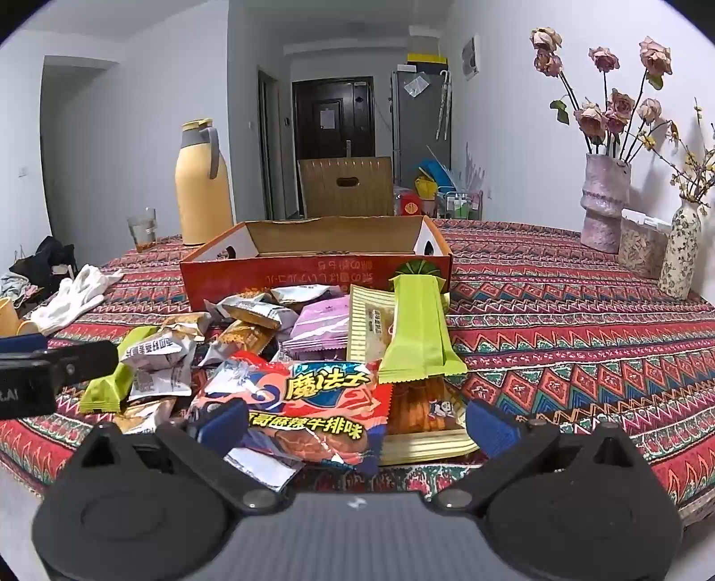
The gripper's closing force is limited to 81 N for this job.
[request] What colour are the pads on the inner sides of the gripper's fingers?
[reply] Dark blue
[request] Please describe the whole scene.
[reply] A dark gripper reaches in from the bottom of the view toward a pile of wrapped snacks on a table with a patterned cloth. Behind the pile are an open cardboard box and a tall jug, with vases of flowers on the right. A hallway leads back to a dark door.
[request] Work out how far the purple packet at pixel x=317, y=329 is from the yellow packet at pixel x=369, y=322. In mm, please. A rough figure will do.
[reply] 45
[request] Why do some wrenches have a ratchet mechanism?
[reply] It lets you keep turning a fastener without lifting the wrench off and repositioning it after each stroke.
[request] What's the length of the vector from point x=466, y=288 to the red noodle packet at pixel x=313, y=402, in mm? A rough figure will do.
[reply] 320
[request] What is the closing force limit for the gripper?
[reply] 81 N
[request] Pick the farther one: the red noodle packet at pixel x=313, y=402 or the purple packet at pixel x=317, y=329.
[reply] purple packet
[request] how far away is the yellow packet at pixel x=369, y=322 from the camera in this shot
In mm, please. A rough figure will do.
[reply] 287
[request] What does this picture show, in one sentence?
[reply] It shows a robot gripper in front of a heap of snack packets on a cloth-covered table in a room with pale walls.
